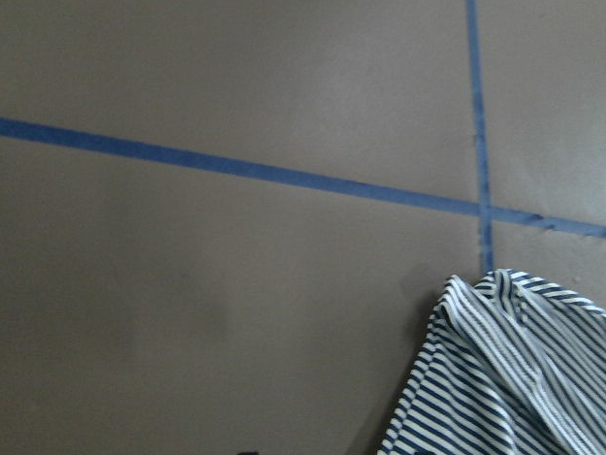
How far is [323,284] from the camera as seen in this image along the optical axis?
0.270 meters

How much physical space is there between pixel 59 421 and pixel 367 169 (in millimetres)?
221

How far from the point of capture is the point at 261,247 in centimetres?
26.3

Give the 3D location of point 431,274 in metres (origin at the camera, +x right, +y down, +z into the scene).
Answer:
(0.084, 0.030, 0.294)

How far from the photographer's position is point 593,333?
31.9 centimetres

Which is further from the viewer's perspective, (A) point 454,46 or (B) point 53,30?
(A) point 454,46

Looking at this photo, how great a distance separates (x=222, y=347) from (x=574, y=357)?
244 millimetres

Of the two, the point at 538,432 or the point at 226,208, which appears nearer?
the point at 226,208

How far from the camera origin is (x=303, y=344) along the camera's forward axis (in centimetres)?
25.8

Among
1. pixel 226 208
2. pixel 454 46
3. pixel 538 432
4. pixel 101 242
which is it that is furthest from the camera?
pixel 454 46

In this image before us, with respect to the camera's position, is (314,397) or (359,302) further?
(359,302)

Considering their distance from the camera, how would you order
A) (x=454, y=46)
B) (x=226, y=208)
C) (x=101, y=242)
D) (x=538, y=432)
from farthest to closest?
(x=454, y=46)
(x=538, y=432)
(x=226, y=208)
(x=101, y=242)

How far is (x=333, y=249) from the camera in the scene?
0.276 meters

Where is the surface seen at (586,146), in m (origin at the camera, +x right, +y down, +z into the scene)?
(0.229, -0.065, 0.364)

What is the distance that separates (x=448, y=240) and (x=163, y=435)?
0.208 m

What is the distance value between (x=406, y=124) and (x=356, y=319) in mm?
139

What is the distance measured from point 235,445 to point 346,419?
0.064m

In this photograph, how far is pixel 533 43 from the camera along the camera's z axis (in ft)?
1.214

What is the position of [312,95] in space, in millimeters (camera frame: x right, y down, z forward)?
(6, -86, 294)

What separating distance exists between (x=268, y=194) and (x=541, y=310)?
0.668 feet

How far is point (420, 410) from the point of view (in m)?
0.258

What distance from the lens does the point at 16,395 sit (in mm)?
211

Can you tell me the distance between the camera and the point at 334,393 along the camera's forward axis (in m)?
0.258
